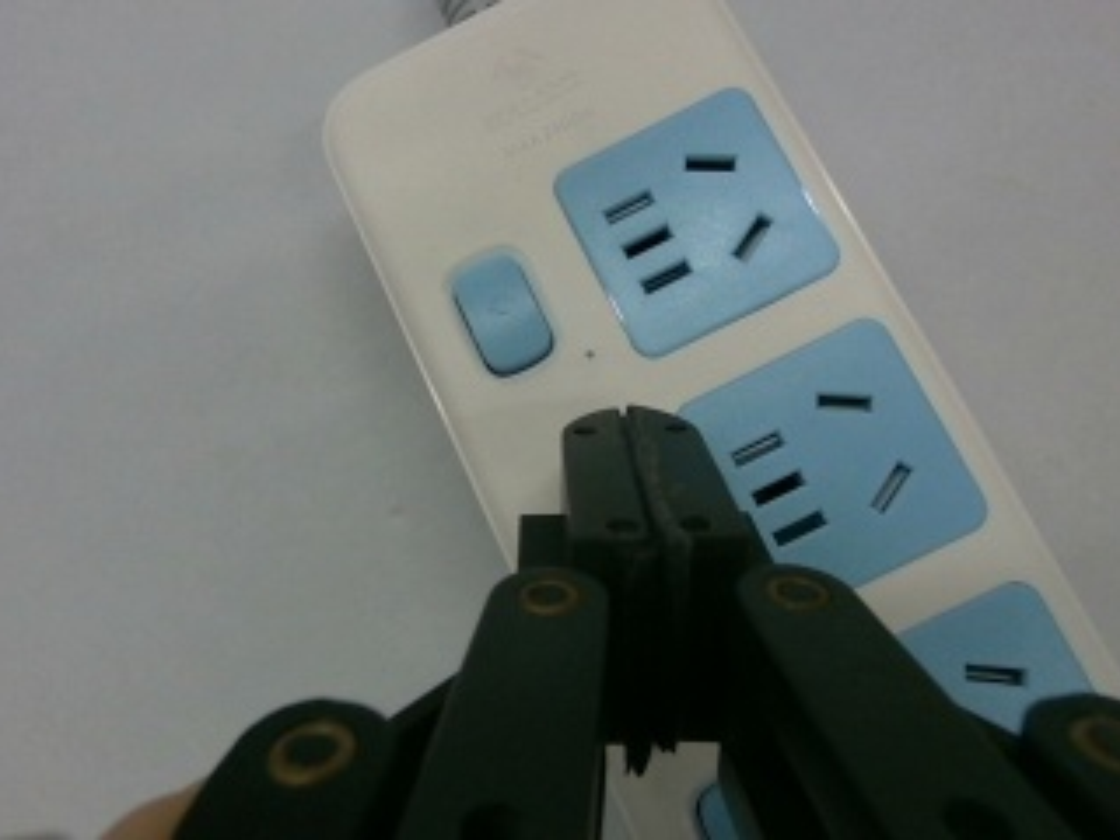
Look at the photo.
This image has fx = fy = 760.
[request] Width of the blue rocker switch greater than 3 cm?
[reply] no
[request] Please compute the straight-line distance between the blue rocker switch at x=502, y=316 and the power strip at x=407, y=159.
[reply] about 3.2 cm
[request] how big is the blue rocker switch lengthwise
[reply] about 1.8 cm
